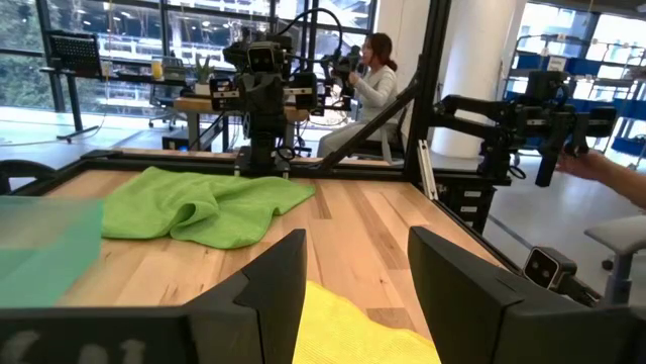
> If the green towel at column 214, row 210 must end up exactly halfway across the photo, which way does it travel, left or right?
right
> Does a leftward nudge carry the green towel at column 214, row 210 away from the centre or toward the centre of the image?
away from the centre
